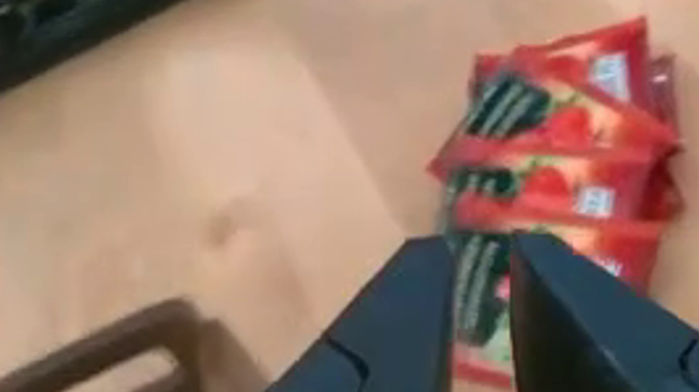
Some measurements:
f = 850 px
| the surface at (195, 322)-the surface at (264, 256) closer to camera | surface at (195, 322) |
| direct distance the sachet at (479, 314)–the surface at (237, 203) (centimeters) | 14.2 |
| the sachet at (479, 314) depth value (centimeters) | 30.4 |
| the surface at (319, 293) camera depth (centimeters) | 34.5 |
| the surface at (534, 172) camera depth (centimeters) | 32.0 |
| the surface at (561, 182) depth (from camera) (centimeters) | 31.3 |
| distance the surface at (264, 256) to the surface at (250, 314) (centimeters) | 2.9 |
